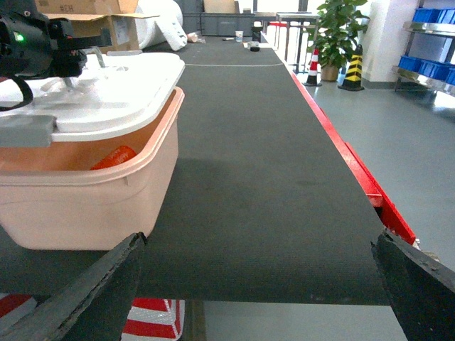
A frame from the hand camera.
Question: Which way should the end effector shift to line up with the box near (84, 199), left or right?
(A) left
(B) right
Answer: (A)

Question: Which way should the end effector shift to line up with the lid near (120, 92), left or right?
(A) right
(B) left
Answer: (B)

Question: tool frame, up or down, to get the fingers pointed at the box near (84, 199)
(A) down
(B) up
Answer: (A)

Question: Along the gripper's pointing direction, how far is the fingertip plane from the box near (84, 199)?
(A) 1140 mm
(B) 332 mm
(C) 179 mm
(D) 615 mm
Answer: (C)

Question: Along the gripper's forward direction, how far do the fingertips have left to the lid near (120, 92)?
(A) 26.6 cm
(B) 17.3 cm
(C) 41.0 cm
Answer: (A)

